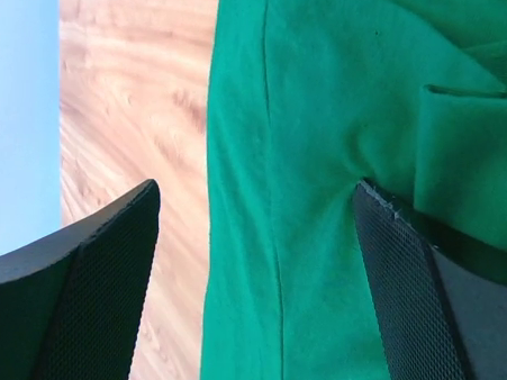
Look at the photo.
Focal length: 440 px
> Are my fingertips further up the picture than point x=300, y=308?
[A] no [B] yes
[B]
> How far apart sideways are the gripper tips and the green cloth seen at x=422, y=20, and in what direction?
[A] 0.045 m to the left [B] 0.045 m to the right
[B]
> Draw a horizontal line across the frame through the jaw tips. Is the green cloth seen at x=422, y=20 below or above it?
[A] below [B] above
[B]
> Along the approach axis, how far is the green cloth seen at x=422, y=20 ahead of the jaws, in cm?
1.8 cm
